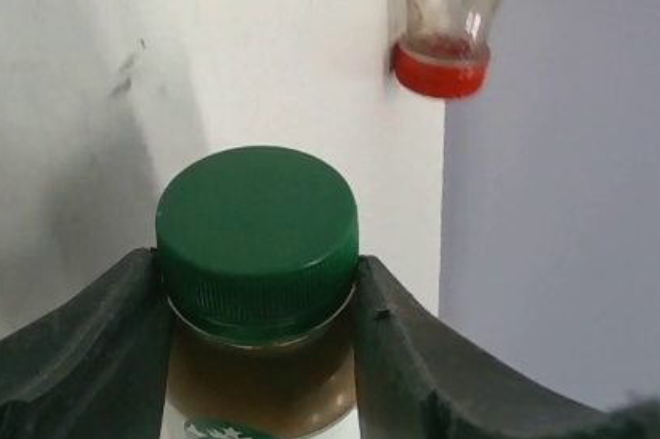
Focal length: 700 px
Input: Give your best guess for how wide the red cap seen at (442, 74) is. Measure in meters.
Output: To fit around the red cap seen at (442, 74), the fingers should spread 0.024 m.
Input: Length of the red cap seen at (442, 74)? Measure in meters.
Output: The true length of the red cap seen at (442, 74), not its pixel size, is 0.039 m.
